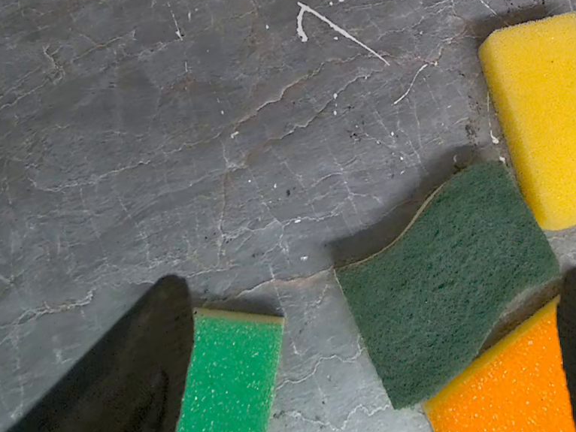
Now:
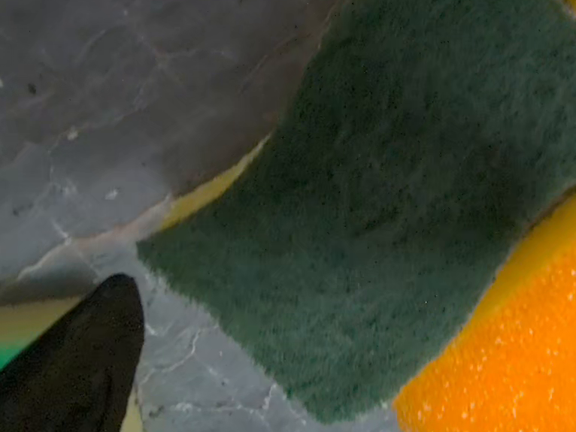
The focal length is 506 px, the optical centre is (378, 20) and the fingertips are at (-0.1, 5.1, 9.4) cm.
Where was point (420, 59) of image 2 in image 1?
[472, 213]
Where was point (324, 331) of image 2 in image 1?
[407, 344]
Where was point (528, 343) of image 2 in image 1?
[502, 379]
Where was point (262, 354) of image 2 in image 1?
[374, 352]
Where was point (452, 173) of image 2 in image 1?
[479, 268]
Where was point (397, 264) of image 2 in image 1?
[449, 311]
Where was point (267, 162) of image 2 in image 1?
[404, 242]
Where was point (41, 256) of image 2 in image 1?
[256, 285]
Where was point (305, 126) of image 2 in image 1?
[424, 228]
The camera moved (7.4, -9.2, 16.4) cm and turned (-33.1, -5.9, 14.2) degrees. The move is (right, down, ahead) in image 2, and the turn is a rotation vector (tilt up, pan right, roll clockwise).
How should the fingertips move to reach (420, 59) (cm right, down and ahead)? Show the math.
In image 1: (472, 213)
Lens distortion: small, but non-square pixels can throw off triangulation
Depth ≈ 11.2 cm
Right of the camera = (x − centre x) × depth ÷ focal length = (420 − 378) × 11.2 ÷ 506 = 0.9 cm
Down from the camera = (y − centre y) × depth ÷ focal length = (59 − 20) × 11.2 ÷ 506 = 0.9 cm
From the fingertips = (right, down, depth) − fingertips = (0.9, 0.9, 11.2) − (-0.1, 5.1, 9.4) = (1.0, -4.2, 1.8) cm
Between the fingers? no
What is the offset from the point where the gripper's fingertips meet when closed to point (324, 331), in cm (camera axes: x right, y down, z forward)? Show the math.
In image 1: (407, 344)
Lens distortion: small
With the camera's turn undone = (407, 344) rotated by (33.1, 5.9, -14.2) degrees = (486, 0)
Parallax in y = 0 − 331 = -331 px
Pixels from centre = 0 − 20 = -20 px
Depth = (focal length × move down − pixels from centre × move ahead) ÷ parallax = (506 × (-9.2) − (-20) × 16.4) ÷ (-331) = (-4655.2 − (-328)) ÷ (-331) = -4327.2 ÷ (-331) = 13.1 cm
Right of the camera ≈ -1.4 cm
Down from the camera ≈ 7.6 cm
From the fingertips = (right, down, depth) − fingertips = (-1.4, 7.6, 13.1) − (-0.1, 5.1, 9.4) = (-1.3, 2.5, 3.7) cm
Between the fingers? no
